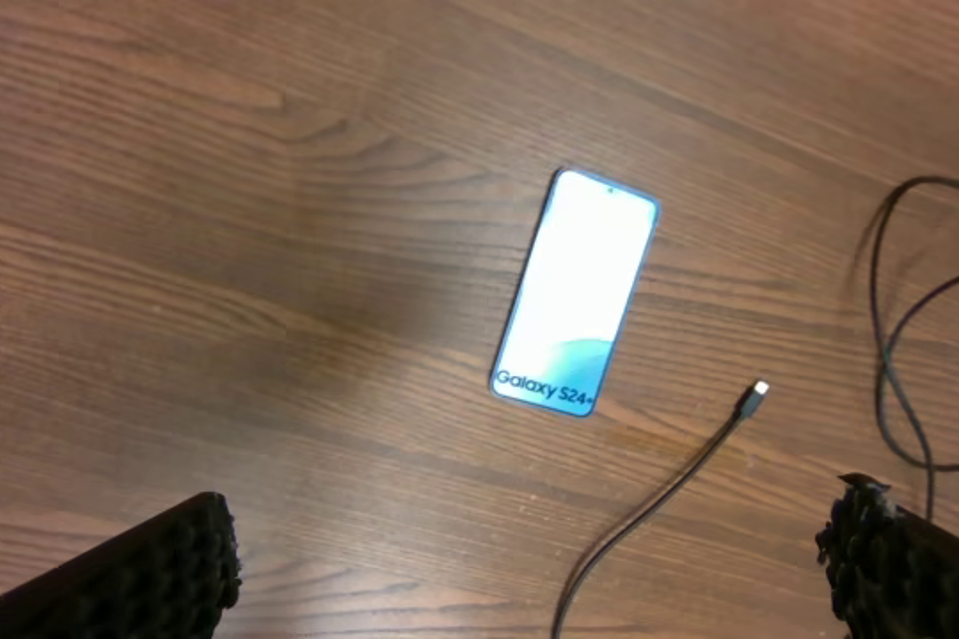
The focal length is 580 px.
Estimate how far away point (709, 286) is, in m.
0.415
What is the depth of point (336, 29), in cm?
34.5
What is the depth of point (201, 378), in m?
0.357
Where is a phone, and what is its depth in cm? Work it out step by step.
Position in the image: (602, 215)
Edges: (537, 404), (611, 182)
Apparent size = √((611 - 537)² + (404 - 182)²) = 234 px
Actual size ≈ 15.8 cm
Depth = focal length × actual size / apparent size = 580 × 15.8 / 234 = 39.2 cm
